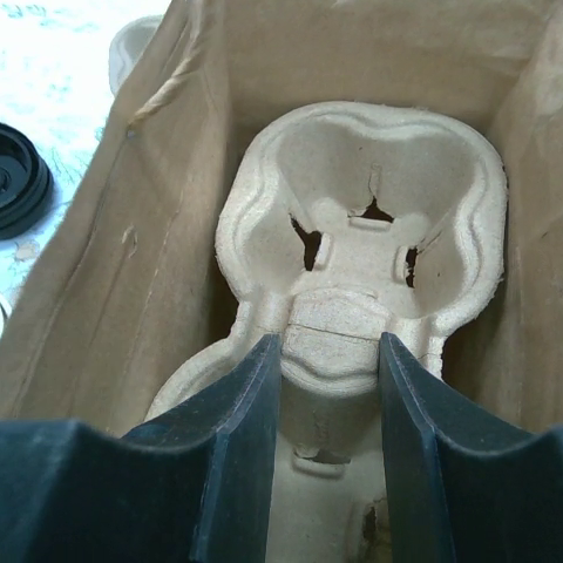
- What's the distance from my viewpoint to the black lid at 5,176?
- ~35.9 cm.
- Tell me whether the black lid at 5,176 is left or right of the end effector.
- Left.
